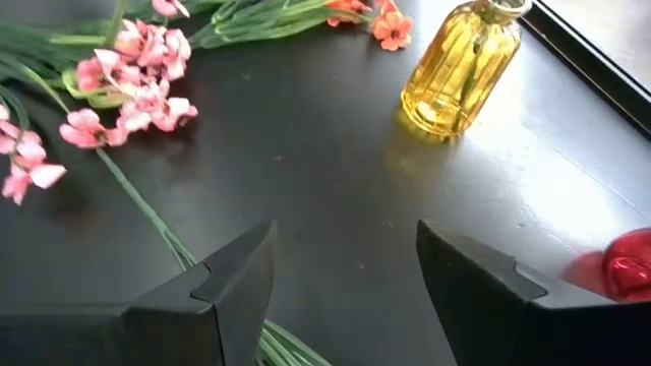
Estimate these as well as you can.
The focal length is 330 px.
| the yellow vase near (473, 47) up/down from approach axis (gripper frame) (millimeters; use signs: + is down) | -62 |
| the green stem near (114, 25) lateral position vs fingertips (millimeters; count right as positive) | -163 |
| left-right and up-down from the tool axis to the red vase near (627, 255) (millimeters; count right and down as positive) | (199, 72) |
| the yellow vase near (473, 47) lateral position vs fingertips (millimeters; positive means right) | 87 |
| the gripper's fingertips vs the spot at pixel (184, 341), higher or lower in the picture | higher |
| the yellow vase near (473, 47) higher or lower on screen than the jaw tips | higher |
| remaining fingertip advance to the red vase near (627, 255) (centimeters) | 9.7 |
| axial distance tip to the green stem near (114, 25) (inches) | 6.5 |
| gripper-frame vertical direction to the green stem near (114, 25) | up |
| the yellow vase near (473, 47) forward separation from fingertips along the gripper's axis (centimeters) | 13.4 |
